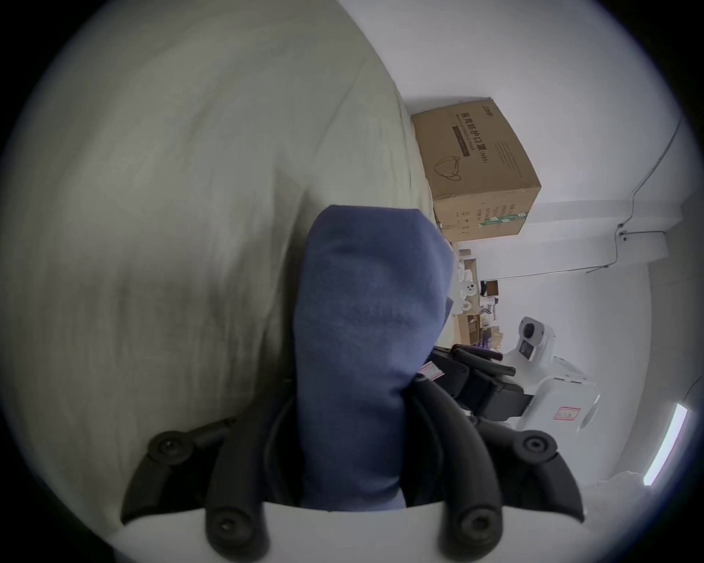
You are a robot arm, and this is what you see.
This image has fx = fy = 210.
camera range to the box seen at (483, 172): 67.5 centimetres
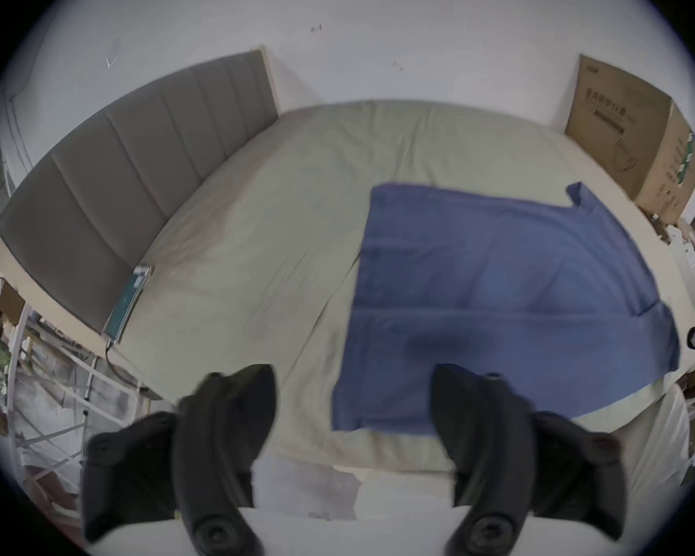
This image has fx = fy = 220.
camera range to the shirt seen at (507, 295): 22.8 centimetres
